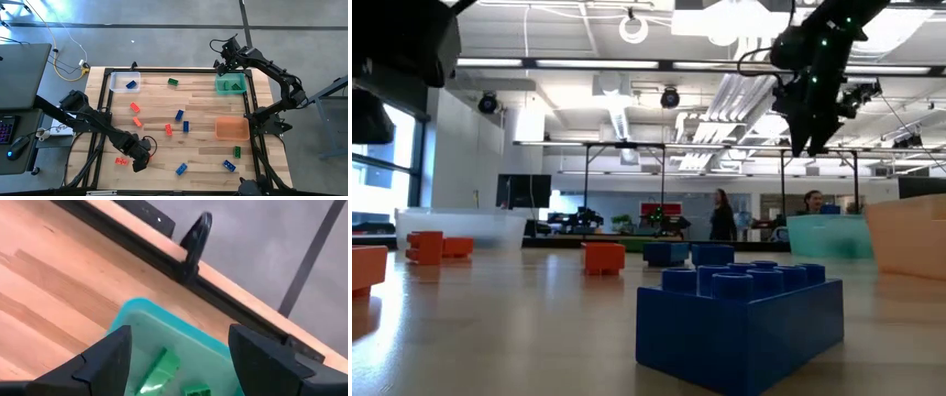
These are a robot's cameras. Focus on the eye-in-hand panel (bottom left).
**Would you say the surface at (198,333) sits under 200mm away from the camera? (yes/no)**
No

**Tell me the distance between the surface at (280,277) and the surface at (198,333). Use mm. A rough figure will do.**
1205

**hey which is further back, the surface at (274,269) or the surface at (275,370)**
surface at (274,269)

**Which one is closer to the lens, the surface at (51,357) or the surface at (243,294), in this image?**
surface at (51,357)

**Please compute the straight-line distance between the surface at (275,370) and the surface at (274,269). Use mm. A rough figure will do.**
1386

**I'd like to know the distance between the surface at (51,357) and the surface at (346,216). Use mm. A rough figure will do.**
1848

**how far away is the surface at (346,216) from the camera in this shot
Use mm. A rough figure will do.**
1492

